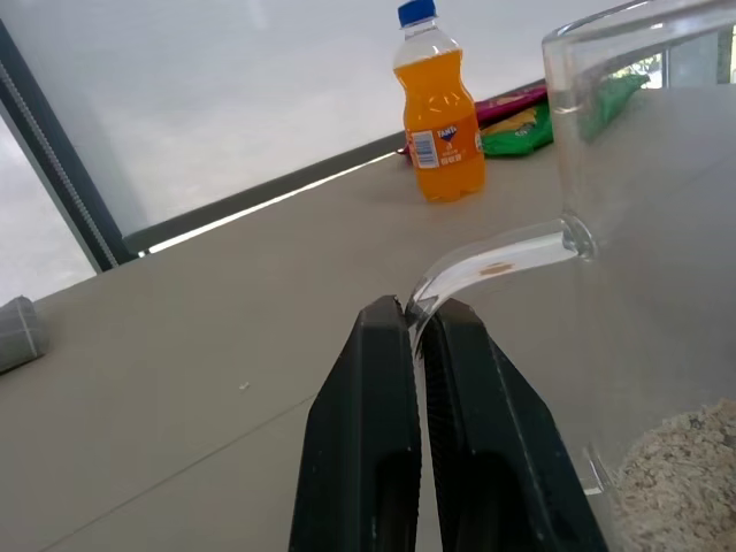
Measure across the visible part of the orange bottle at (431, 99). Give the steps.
Physical size ≈ 5.1 cm
Edge pixels: (406, 105), (468, 93)
Apparent size = sqrt((468 - 406)^2 + (105 - 93)^2) = 63 px
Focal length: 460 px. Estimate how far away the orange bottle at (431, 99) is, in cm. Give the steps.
Depth = focal length * physical size / apparent size = 460 * 5.1 / 63 = 37.2 cm
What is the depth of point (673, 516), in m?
0.107
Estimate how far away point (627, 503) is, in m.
0.115
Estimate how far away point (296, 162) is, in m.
0.715
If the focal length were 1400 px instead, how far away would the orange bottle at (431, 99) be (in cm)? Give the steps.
Depth = focal length * physical size / apparent size = 1400 * 5.1 / 63 = 113.3 cm
